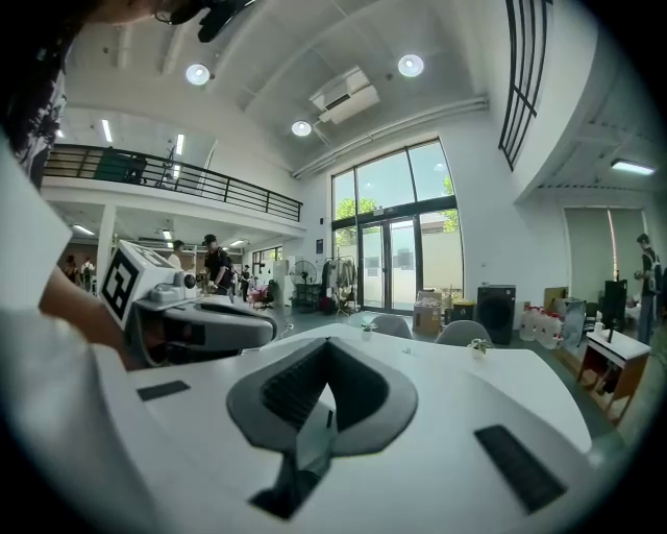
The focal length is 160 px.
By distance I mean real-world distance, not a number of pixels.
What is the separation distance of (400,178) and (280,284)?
5536mm

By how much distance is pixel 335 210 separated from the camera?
5514 mm

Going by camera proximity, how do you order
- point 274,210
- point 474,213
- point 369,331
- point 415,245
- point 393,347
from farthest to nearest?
point 274,210
point 415,245
point 474,213
point 369,331
point 393,347

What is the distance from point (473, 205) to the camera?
2697 mm

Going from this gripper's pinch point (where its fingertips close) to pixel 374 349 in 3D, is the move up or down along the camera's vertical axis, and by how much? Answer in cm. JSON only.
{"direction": "down", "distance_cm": 38.1}

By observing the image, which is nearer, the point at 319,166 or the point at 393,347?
the point at 393,347

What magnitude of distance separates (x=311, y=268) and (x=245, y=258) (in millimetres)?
4657

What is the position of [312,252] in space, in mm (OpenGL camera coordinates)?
(-663, 301, -5765)

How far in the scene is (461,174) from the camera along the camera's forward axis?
2828mm

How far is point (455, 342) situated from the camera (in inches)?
31.54

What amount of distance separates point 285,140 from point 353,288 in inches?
239.25

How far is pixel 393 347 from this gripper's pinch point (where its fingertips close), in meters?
0.77

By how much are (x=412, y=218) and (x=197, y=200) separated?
18.094 ft

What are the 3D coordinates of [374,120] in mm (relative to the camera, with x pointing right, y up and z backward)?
(1358, 4285, -3770)

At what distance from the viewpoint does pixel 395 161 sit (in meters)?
4.09

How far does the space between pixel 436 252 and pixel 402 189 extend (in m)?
1.97

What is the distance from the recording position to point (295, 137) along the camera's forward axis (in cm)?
500.7

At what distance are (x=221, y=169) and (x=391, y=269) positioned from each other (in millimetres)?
6078

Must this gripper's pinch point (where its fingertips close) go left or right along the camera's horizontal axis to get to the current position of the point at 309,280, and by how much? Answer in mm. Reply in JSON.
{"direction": "left", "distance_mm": 696}

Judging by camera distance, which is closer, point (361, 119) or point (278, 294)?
point (361, 119)

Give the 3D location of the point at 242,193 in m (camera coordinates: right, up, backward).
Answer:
(-2.771, 2.135, -4.394)

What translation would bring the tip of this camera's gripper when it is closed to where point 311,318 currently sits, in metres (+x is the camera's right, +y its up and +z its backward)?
(-0.502, -1.487, -3.952)

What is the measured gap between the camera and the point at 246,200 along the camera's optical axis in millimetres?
4496

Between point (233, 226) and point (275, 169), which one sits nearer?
point (233, 226)

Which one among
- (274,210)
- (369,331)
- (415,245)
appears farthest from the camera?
(274,210)

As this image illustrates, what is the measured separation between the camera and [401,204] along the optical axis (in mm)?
3965

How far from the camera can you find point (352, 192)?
5045 millimetres
